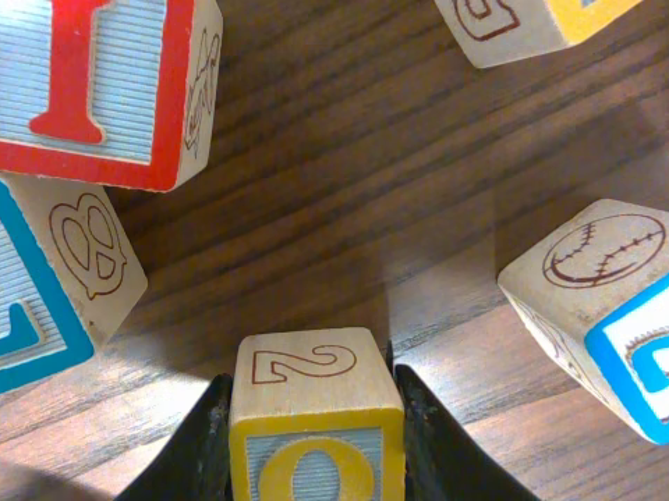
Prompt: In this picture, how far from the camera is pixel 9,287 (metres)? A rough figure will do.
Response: Its depth is about 0.06 m.

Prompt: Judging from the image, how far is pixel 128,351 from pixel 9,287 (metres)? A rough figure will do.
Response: Estimated: 0.04 m.

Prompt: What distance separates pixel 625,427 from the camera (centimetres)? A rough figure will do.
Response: I'd estimate 12 cm.

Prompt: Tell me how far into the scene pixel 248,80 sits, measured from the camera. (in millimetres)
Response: I'd say 85 mm.

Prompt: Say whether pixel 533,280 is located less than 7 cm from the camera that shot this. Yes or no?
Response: no

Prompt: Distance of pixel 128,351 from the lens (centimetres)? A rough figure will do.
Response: Maybe 10 cm.

